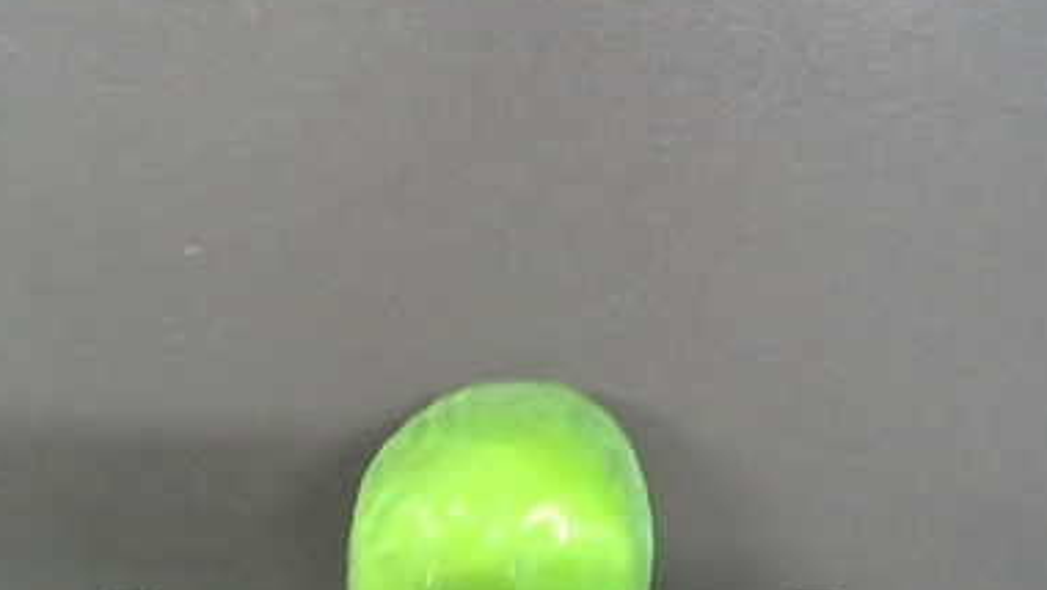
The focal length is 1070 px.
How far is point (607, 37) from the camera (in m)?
0.270
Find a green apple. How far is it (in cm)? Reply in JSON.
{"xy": [500, 533], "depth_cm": 20.0}
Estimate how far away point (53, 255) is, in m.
0.276
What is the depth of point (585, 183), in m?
0.271
